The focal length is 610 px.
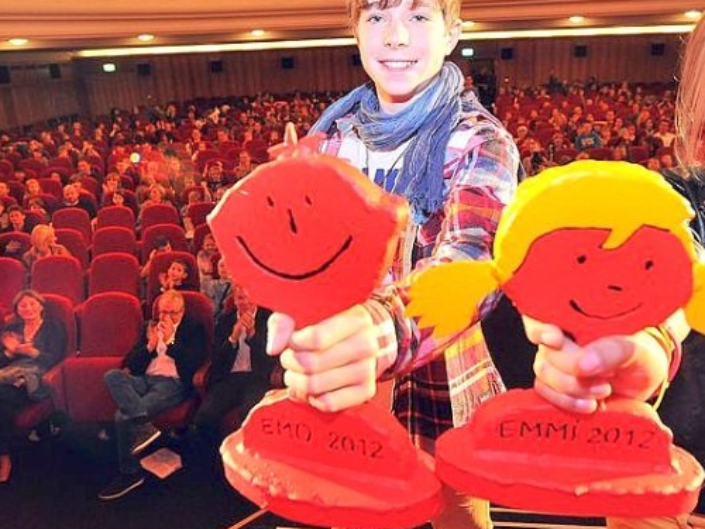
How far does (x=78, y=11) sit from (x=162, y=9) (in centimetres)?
153

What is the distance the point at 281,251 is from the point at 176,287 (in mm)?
3680

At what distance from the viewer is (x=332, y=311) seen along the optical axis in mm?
707

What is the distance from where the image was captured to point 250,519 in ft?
9.48

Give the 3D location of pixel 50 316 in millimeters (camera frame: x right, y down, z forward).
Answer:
(-1805, 304, 3669)

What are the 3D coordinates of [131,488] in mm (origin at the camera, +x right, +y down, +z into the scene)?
(-1153, 1163, 3273)

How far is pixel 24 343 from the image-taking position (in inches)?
139

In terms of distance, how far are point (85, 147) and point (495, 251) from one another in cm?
1026

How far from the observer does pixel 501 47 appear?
17646 mm

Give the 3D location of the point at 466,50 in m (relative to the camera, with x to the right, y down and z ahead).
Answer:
(3.26, -6.16, 17.09)

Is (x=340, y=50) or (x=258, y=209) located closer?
(x=258, y=209)

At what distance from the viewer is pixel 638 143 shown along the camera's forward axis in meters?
8.43

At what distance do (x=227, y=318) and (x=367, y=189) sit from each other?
10.2 feet

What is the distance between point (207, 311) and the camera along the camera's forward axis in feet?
12.0

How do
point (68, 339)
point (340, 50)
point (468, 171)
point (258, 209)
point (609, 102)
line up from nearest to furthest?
point (258, 209) < point (468, 171) < point (68, 339) < point (609, 102) < point (340, 50)

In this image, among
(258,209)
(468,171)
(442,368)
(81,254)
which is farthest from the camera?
(81,254)

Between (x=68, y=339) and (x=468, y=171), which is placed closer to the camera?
(x=468, y=171)

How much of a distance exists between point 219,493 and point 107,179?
4.86 meters

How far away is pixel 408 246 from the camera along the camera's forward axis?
1.04m

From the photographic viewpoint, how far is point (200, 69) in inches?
714

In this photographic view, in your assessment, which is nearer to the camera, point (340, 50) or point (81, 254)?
point (81, 254)

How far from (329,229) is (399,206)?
0.08 m

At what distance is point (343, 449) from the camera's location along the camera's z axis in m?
0.80
